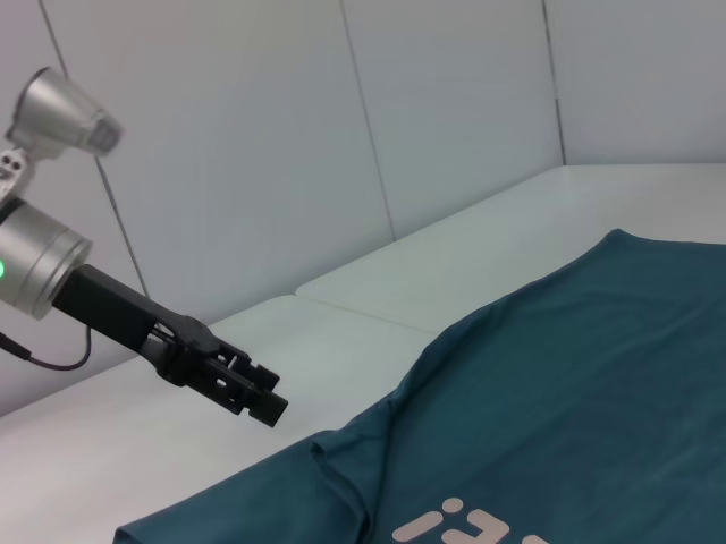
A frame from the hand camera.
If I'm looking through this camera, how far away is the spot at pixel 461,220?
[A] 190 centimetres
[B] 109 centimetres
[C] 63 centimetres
B
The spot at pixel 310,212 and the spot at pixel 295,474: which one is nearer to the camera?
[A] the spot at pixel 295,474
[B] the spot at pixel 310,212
A
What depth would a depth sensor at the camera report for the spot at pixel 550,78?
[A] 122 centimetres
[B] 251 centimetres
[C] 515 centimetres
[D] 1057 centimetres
A
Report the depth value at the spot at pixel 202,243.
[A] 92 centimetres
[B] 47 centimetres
A
